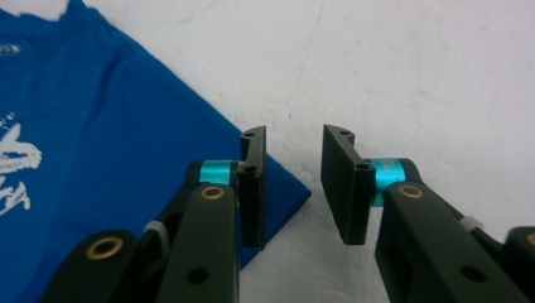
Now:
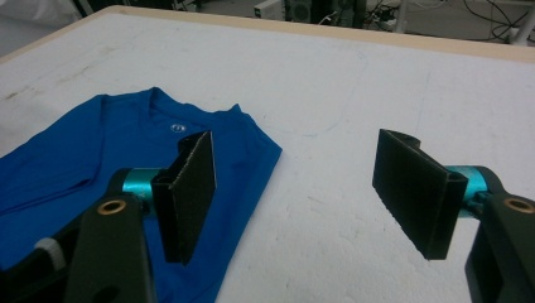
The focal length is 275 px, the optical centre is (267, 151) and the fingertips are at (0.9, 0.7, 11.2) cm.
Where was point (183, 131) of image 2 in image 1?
[14, 54]
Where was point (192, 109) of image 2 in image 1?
[30, 20]
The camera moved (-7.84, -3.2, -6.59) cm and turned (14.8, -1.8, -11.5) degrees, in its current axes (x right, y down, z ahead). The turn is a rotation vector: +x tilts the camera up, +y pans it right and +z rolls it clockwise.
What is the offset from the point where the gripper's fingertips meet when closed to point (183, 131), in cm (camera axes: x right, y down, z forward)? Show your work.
Match in image 1: (14, 54)
Lens distortion: small
With the camera's turn undone = (14, 54) rotated by (-14.8, 1.8, 11.5) degrees = (62, 88)
Disparity in x = 62 − 183 = -121 px
Pixels from centre = 62 − 267 = -205 px
Depth = (focal length × move right − pixels from centre × move ahead) / disparity = (275 × (-7.84) − (-205) × (-6.59)) / (-121) = (-2156 − 1350.95) / (-121) = -3506.95 / (-121) = 29.0 cm
Right of the camera = (x − centre x) × depth / focal length = (183 − 267) × 29.0 / 275 = -8.9 cm
Down from the camera = (y − centre y) × depth / focal length = (131 − 151) × 29.0 / 275 = -2.1 cm
From the fingertips = (right, down, depth) − fingertips = (-8.9, -2.1, 29.0) − (0.9, 0.7, 11.2) = (-9.8, -2.8, 17.8) cm
If I closed now, would that point be between the fingertips? no
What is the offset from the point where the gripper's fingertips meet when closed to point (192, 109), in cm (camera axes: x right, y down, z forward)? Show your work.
Match in image 1: (30, 20)
Lens distortion: small
With the camera's turn undone = (30, 20) rotated by (-14.8, 1.8, 11.5) degrees = (87, 64)
Disparity in x = 87 − 192 = -105 px
Pixels from centre = 87 − 267 = -180 px
Depth = (focal length × move right − pixels from centre × move ahead) / disparity = (275 × (-7.84) − (-180) × (-6.59)) / (-105) = (-2156 − 1186.2) / (-105) = -3342.2 / (-105) = 31.8 cm
Right of the camera = (x − centre x) × depth / focal length = (192 − 267) × 31.8 / 275 = -8.7 cm
Down from the camera = (y − centre y) × depth / focal length = (109 − 151) × 31.8 / 275 = -4.9 cm
From the fingertips = (right, down, depth) − fingertips = (-8.7, -4.9, 31.8) − (0.9, 0.7, 11.2) = (-9.6, -5.6, 20.6) cm
If I closed now, would that point be between the fingertips? no
